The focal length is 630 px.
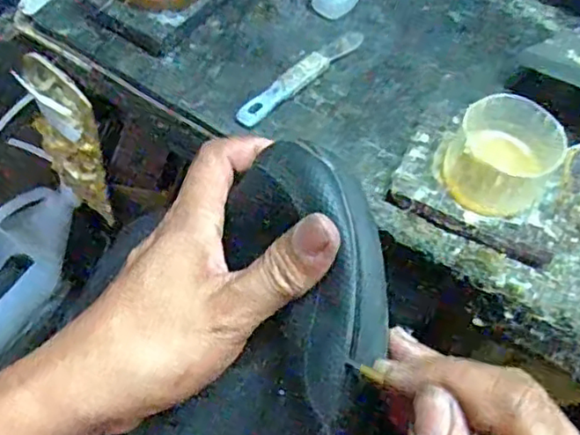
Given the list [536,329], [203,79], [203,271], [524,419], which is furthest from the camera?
[203,79]

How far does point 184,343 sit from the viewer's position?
0.242 meters

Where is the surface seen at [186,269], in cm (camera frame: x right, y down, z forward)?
(-4.3, 2.1, 25.8)

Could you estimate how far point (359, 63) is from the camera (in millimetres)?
511

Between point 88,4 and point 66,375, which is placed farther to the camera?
point 88,4

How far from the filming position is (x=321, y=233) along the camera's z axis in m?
0.241

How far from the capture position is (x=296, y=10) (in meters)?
0.536

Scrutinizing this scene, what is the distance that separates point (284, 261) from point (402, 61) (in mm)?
317

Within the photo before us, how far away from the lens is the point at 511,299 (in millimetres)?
421

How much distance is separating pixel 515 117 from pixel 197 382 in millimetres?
291

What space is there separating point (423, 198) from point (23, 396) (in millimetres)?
288

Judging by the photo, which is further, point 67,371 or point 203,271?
point 203,271

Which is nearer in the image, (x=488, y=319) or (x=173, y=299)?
(x=173, y=299)

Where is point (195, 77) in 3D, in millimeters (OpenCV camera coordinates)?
(-73, -108, 489)

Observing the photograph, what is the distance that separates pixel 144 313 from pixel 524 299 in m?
0.274

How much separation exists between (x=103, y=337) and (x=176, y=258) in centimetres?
4.3

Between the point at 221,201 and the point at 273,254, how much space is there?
47 millimetres

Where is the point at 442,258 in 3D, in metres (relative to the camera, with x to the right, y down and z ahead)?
(0.104, 0.028, 0.431)

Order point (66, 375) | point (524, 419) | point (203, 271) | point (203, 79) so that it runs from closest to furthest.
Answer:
point (524, 419) < point (66, 375) < point (203, 271) < point (203, 79)

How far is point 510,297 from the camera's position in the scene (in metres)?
0.420

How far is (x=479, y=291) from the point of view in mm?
431

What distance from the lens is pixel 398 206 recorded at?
0.440 m

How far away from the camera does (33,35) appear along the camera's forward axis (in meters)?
0.522
